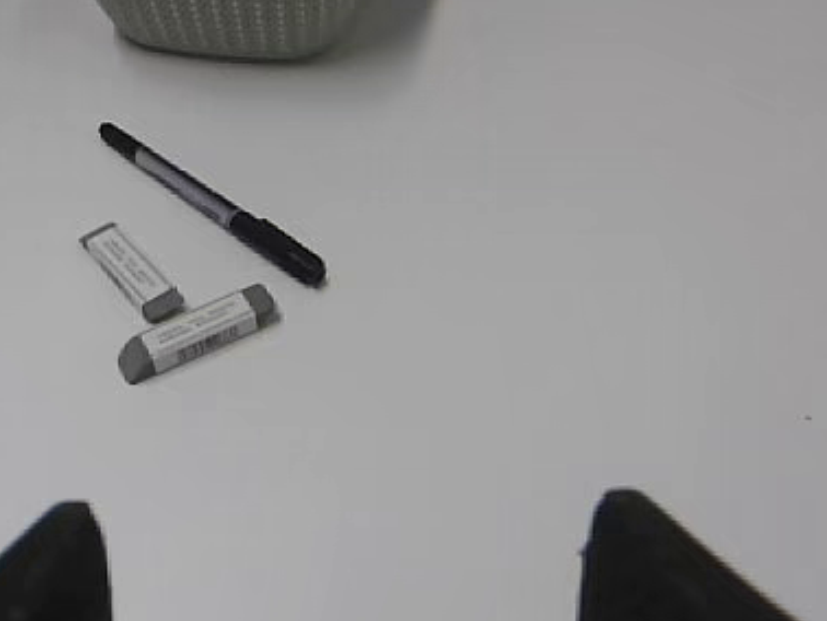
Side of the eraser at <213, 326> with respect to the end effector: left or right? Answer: Left
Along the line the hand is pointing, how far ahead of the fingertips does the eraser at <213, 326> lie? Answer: 11.3 in
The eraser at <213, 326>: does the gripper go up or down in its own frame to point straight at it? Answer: Down
